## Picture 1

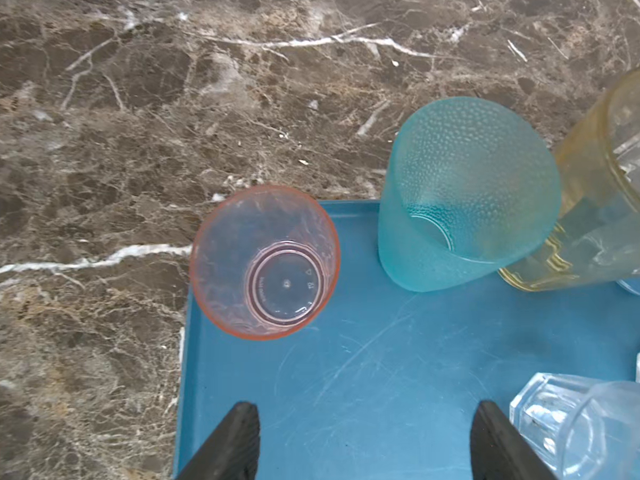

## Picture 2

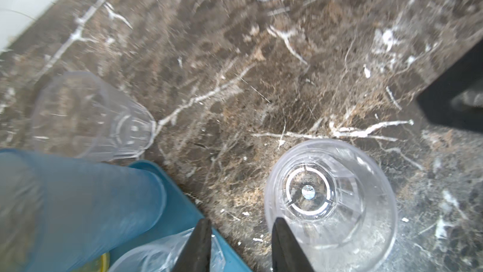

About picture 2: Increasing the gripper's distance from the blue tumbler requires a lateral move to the right.
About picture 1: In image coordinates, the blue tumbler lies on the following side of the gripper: right.
